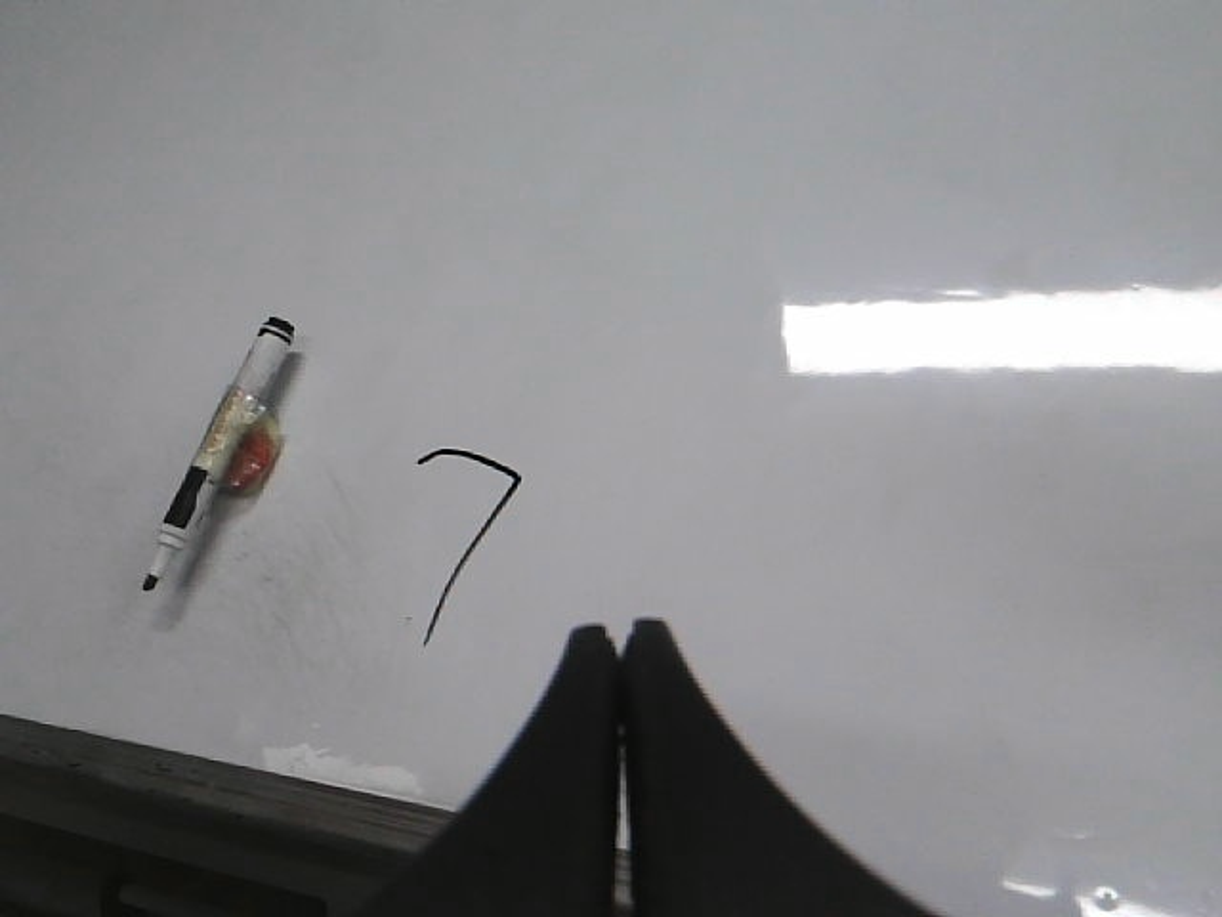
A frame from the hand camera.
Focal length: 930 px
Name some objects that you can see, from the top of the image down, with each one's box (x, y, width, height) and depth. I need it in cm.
1. white marker: [143, 317, 151, 273]; 43.9 cm
2. small red object: [223, 422, 56, 71]; 44.4 cm

